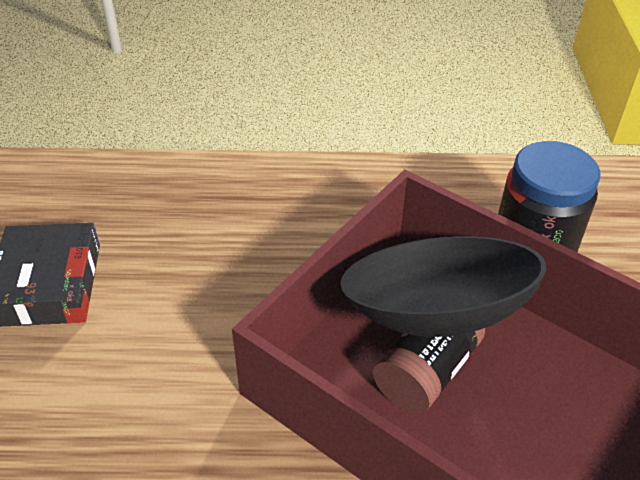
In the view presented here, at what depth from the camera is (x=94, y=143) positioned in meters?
1.792

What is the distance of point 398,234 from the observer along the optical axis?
2.066 ft

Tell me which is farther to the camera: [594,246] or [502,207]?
[594,246]

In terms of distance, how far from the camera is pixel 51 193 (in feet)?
2.238

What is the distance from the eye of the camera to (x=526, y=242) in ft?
1.799

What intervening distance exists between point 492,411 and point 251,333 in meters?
0.179

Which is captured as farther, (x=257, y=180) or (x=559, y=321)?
(x=257, y=180)

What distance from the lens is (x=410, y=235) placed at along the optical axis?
0.625 metres

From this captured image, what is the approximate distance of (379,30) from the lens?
2.161m

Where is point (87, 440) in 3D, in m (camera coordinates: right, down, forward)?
(-0.157, 0.135, 0.510)

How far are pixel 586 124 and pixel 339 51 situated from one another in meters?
0.682

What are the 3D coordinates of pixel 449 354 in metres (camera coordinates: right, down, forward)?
(0.087, 0.077, 0.511)

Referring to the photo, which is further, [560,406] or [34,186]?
[34,186]

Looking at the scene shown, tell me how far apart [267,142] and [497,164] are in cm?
113.4

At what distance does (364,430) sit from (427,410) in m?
0.091

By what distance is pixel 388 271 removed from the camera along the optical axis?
0.552 meters

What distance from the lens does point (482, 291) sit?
530mm
